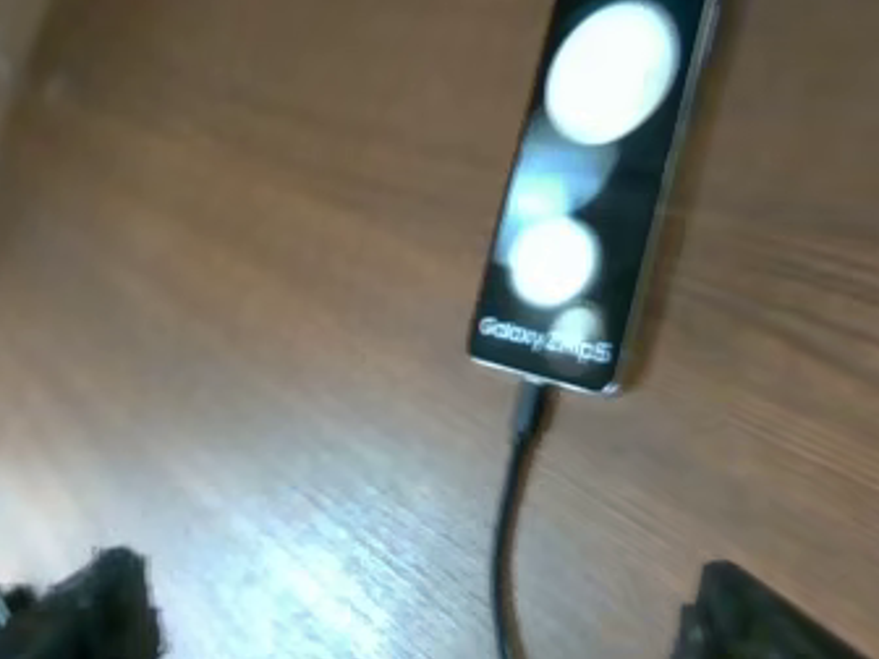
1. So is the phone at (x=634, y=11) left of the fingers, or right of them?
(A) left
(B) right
(B) right
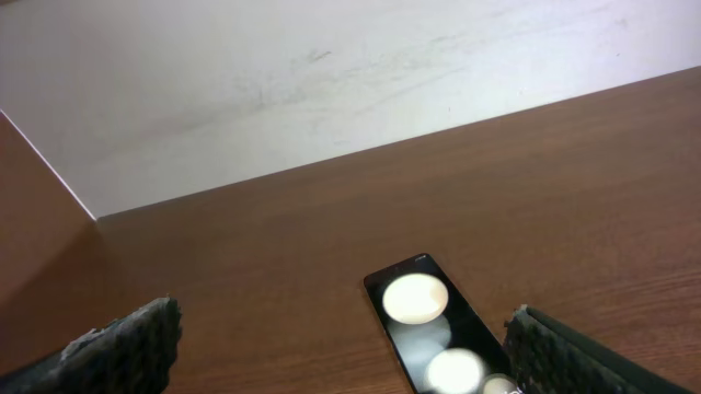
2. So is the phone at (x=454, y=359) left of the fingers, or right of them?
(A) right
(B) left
(A) right
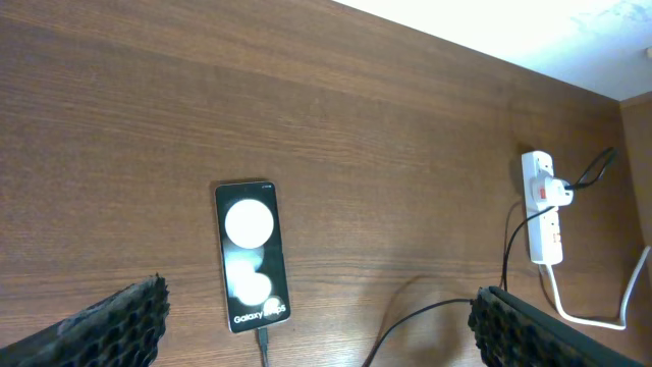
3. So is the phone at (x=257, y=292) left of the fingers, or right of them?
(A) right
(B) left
(B) left
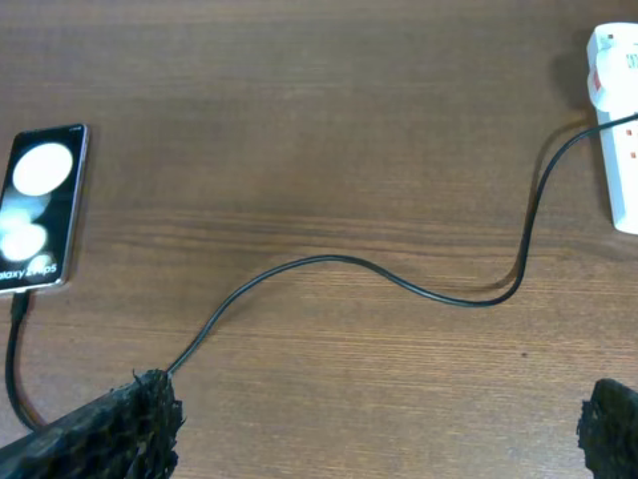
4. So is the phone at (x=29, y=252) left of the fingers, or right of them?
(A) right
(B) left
(B) left
